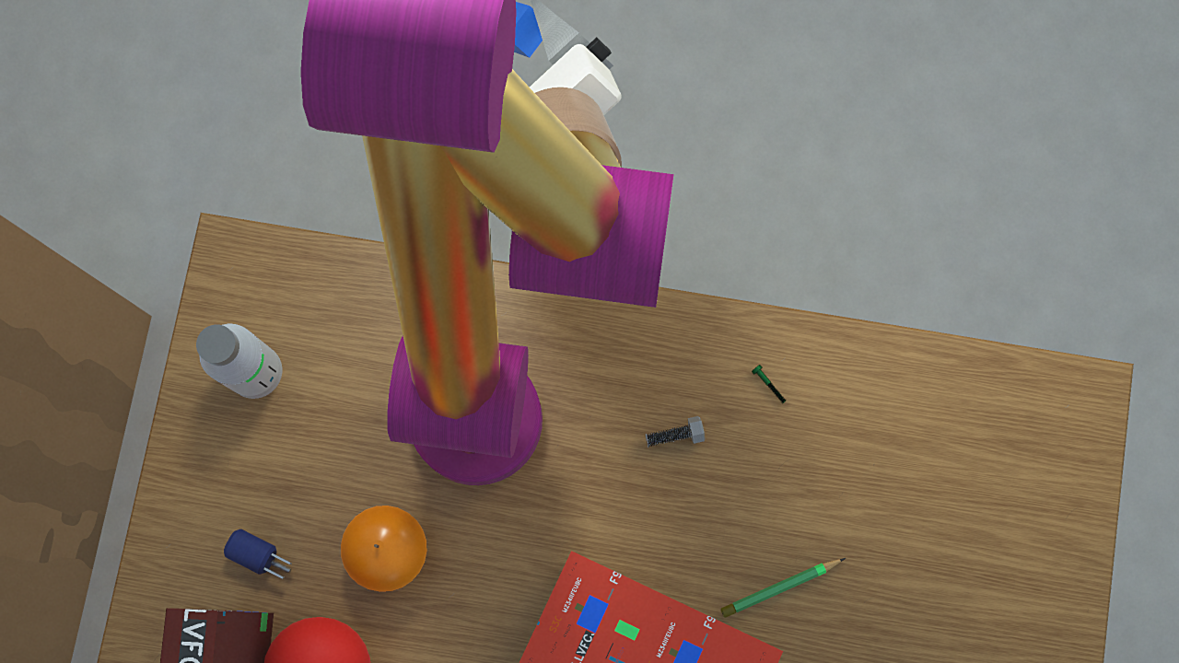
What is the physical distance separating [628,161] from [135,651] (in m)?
1.03

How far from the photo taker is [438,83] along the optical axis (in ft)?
2.26

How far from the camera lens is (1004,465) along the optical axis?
3.991ft

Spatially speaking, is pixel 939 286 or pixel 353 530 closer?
pixel 353 530

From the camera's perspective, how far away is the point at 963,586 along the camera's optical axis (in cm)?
119.8

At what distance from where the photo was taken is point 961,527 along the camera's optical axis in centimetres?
120.7

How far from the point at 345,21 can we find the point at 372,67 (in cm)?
2.5

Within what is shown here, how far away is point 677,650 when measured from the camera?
45.60 inches

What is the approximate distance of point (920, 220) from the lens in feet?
6.47

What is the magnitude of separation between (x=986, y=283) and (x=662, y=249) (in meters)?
1.20

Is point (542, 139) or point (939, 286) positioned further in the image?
point (939, 286)

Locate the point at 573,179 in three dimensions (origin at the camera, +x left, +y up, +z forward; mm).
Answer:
(9, 85, 815)

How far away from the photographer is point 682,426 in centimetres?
121.6

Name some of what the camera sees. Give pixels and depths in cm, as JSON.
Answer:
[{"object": "bolt", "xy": [678, 433], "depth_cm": 121.2}, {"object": "bottle", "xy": [239, 360], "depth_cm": 113.9}]

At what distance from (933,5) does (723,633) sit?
1173 millimetres

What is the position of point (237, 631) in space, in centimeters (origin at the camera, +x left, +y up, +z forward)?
(26.1, -22.2, 108.8)

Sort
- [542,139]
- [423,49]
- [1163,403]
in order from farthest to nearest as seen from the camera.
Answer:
1. [1163,403]
2. [542,139]
3. [423,49]

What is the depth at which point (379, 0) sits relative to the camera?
691 mm
